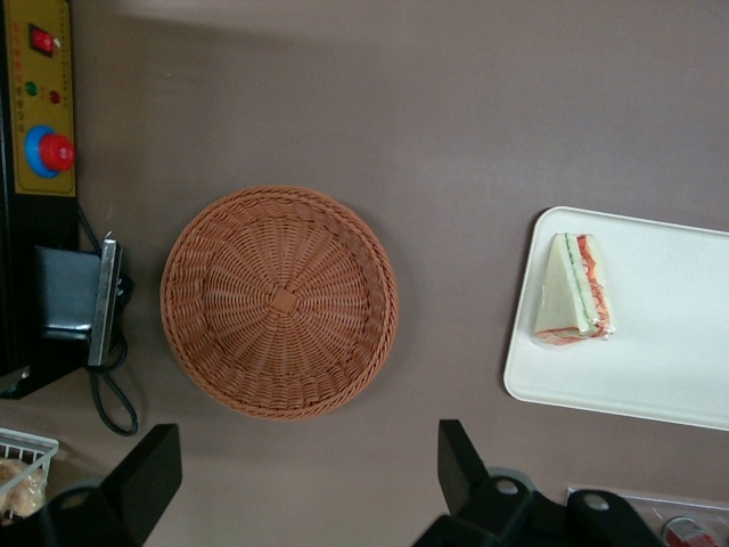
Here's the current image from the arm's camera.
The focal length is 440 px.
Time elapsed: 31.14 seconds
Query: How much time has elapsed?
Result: 31.14 seconds have elapsed.
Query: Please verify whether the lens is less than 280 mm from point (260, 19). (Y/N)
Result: N
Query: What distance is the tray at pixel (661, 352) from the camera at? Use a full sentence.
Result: The distance from the camera to the tray at pixel (661, 352) is 602 mm.
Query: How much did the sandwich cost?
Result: Can't tell from the photo.
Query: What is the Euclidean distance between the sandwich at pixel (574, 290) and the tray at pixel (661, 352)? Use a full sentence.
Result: In the real scene, the sandwich at pixel (574, 290) and the tray at pixel (661, 352) are separated by 201 mm, point to point.
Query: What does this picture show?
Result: It shows a view from above of a woven basket, a wrapped sandwich on a white tray, and part of a black machine with a yellow control panel.
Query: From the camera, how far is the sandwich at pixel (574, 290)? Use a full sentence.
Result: The distance from the camera to the sandwich at pixel (574, 290) is 516 mm.
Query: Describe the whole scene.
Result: A round woven basket sits near the middle of a grey-brown surface, with a wrapped sandwich on a white tray to its right. On the left is a black machine with a yellow panel and a red button, with a black cable beside it. Black gripper parts show along the bottom edge, near a white basket in the left corner and a clear container in the right corner.
